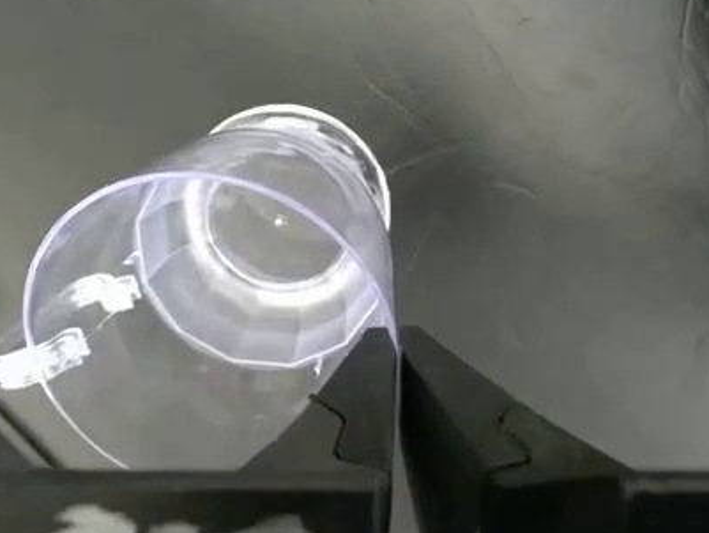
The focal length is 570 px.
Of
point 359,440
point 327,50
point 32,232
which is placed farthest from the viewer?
point 32,232

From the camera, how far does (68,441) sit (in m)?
0.234

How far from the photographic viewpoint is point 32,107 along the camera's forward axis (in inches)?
7.72

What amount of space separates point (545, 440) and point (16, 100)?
0.207m

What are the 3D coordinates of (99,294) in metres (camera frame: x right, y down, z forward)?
(-0.063, 0.007, 0.141)

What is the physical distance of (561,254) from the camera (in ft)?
0.602

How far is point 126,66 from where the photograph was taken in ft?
0.614

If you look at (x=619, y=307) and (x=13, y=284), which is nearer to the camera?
(x=619, y=307)

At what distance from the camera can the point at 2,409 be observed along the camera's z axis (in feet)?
0.769

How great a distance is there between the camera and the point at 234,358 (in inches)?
6.38

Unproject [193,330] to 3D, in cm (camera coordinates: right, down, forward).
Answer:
(-4.6, 1.8, 16.2)

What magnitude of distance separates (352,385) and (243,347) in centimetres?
9.1

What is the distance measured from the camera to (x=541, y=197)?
18.0 centimetres

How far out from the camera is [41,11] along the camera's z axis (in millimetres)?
186

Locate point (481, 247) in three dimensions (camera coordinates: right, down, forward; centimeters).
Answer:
(4.1, -0.6, 18.7)

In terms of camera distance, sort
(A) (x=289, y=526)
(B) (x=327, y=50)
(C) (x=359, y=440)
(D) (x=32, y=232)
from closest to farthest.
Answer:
(A) (x=289, y=526), (C) (x=359, y=440), (B) (x=327, y=50), (D) (x=32, y=232)

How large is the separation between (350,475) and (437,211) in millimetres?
155

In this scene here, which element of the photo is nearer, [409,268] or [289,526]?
[289,526]

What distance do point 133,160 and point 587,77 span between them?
5.84 inches

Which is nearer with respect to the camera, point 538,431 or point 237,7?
point 538,431

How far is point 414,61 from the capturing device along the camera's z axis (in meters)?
0.174

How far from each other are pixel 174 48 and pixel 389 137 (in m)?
0.076
